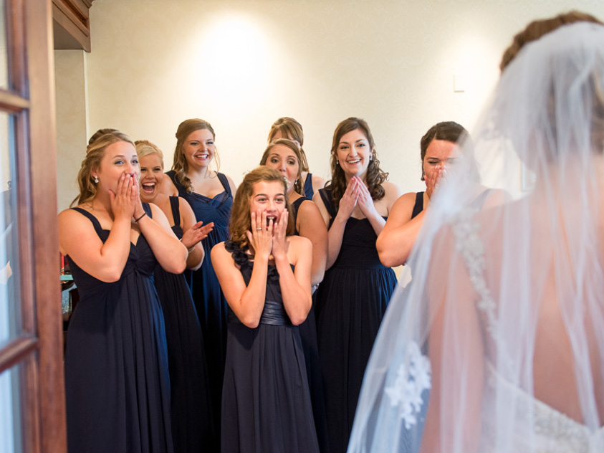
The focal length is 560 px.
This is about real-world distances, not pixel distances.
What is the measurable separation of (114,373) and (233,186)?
1.47m

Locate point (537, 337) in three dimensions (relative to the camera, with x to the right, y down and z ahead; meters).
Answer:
(0.40, 0.19, 0.94)

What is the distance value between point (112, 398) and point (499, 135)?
1.46 metres

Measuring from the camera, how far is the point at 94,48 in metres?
3.77

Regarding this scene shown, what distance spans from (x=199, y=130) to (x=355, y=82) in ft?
5.19

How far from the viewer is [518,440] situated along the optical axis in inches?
37.5

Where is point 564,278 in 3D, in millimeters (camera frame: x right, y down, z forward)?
(432, 85, 917)

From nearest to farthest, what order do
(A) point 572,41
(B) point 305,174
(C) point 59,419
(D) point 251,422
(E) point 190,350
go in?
(A) point 572,41, (C) point 59,419, (D) point 251,422, (E) point 190,350, (B) point 305,174

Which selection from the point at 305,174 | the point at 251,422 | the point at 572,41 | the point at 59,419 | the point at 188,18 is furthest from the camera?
the point at 188,18

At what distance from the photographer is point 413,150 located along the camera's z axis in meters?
4.03

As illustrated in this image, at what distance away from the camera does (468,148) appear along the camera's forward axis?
1021mm

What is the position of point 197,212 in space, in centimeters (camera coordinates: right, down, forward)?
(-50, -7, 267)

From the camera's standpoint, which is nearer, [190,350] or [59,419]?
[59,419]

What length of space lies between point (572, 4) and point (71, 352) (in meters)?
4.00

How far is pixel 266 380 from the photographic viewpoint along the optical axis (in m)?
1.82

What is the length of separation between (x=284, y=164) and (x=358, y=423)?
1.62 metres

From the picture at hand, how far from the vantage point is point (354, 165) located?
245 centimetres

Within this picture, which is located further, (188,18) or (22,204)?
(188,18)

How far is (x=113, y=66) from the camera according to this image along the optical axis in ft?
12.5

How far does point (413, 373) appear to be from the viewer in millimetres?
1046

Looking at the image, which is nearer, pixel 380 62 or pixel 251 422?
pixel 251 422

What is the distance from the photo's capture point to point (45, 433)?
1061mm

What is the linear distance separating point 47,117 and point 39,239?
238mm
